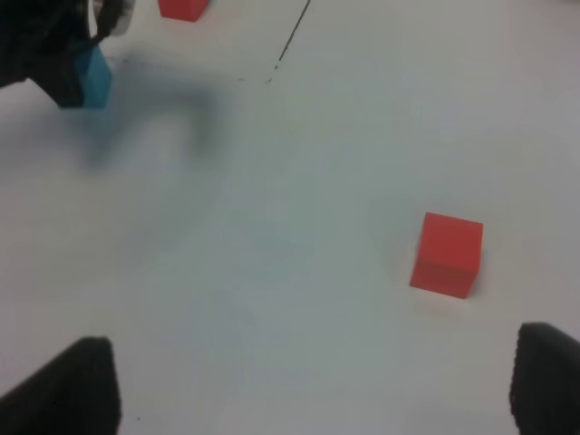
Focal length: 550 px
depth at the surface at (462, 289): 0.386 metres.
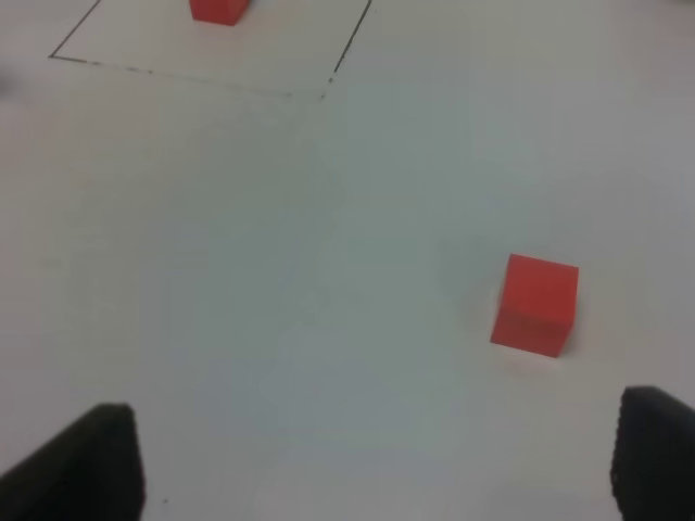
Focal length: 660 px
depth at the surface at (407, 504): 0.343 metres.
